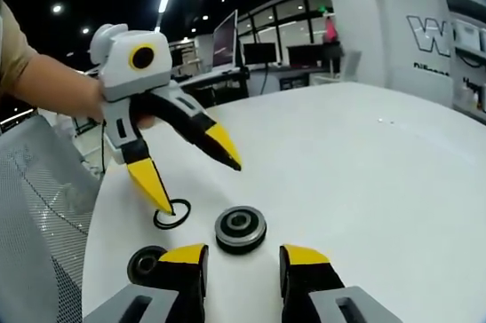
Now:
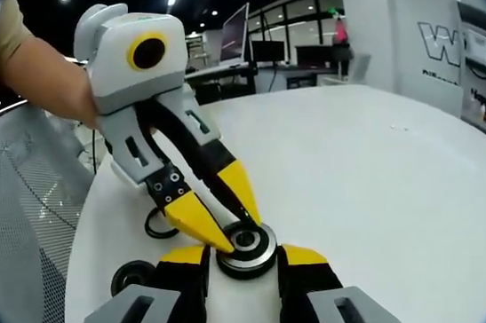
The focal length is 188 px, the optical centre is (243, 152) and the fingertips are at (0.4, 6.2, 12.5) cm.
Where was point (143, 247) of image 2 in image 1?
[153, 237]
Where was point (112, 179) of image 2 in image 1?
[120, 180]
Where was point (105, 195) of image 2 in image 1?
[114, 194]
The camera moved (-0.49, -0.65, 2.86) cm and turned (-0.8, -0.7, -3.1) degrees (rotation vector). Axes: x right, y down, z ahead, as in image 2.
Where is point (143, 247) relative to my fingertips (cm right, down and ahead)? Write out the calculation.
Same point in image 1: (153, 237)
Lens distortion: too large to triangulate
Estimated depth ≈ 13.2 cm
Right of the camera ≈ -8.8 cm
Down from the camera ≈ 8.3 cm
Offset = (right, down, depth) - fingertips = (-8.8, 8.3, 13.2) - (0.4, 6.2, 12.5) = (-9.2, 2.1, 0.7) cm
Between the fingers? no
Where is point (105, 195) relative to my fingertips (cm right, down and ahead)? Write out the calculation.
Same point in image 1: (114, 194)
Lens distortion: too large to triangulate
Estimated depth ≈ 19.7 cm
Right of the camera ≈ -18.6 cm
Down from the camera ≈ 5.8 cm
Offset = (right, down, depth) - fingertips = (-18.6, 5.8, 19.7) - (0.4, 6.2, 12.5) = (-19.0, -0.4, 7.2) cm
Between the fingers? no
